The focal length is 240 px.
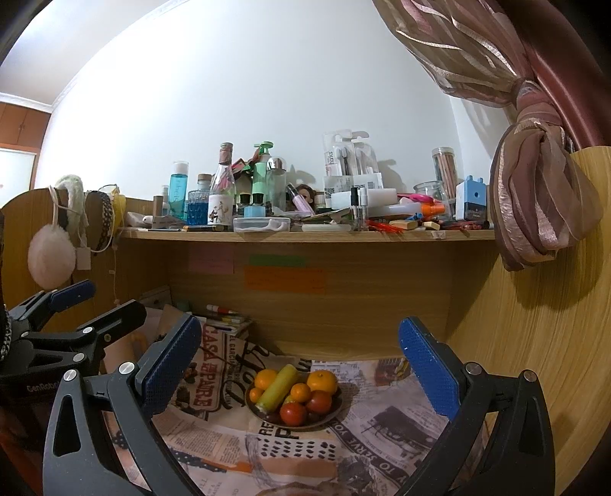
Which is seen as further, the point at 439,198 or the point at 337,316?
the point at 337,316

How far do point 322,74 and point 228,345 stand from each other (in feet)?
2.446

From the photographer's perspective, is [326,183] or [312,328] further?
[312,328]

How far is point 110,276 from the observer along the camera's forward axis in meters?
0.411

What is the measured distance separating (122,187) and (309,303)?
787 mm

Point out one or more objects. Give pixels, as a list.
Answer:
- tied curtain [535,206]

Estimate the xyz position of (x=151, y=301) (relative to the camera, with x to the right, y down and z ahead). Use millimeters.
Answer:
(-408, 134, 550)

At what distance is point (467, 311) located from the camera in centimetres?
38.7

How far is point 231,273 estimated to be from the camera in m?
0.596

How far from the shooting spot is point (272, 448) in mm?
279

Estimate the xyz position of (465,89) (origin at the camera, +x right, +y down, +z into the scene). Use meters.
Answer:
(0.257, -0.253, 0.228)

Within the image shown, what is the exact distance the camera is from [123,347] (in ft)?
1.217

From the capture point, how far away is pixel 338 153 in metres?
0.473

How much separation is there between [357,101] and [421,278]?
1.563 feet

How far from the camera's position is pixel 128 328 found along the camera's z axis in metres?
0.114

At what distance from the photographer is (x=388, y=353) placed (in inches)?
20.83

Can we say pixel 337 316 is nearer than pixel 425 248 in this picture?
No

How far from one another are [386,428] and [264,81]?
2.922 feet
